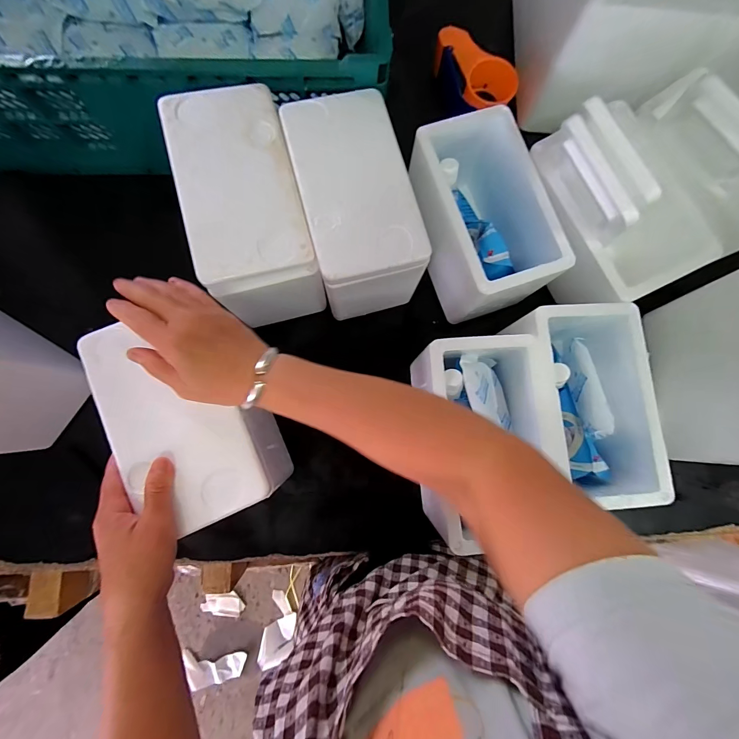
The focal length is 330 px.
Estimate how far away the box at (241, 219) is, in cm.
41.9
